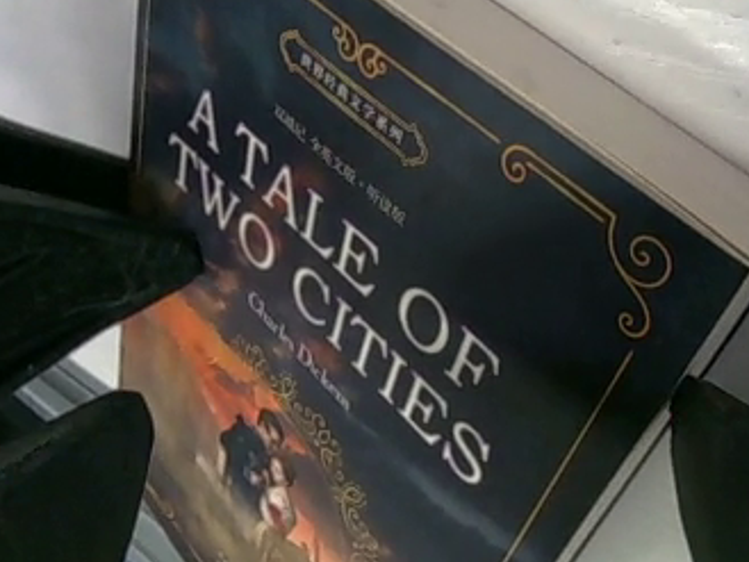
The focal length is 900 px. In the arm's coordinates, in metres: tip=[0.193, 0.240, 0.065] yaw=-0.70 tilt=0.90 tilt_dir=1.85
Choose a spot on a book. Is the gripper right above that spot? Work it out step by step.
Book: pixel (474, 260)
Going straight down, the gripper lands at: (476, 370)
Error right in the image ≈ 0.000 m
Error up in the image ≈ 0.021 m
Image right, in the arm's axes = (cos(yaw), sin(yaw)) = (cos(-0.70), sin(-0.70)) = (0.765, -0.644)
Image up, in the arm's axes = (-sin(yaw), cos(yaw)) = (0.644, 0.765)
Move = error right × image right + error up × image up = 0.000 × (0.765, -0.644) + 0.021 × (0.644, 0.765) = (0.014, 0.016) m
Goal = tip + move = (0.193, 0.240) + (0.014, 0.016) = (0.207, 0.256) m
Length of the move = √(0.014² + 0.016²) = 0.021 m
Lined up (within 0.02 m)? 0.021 ≥ 0.02, so no
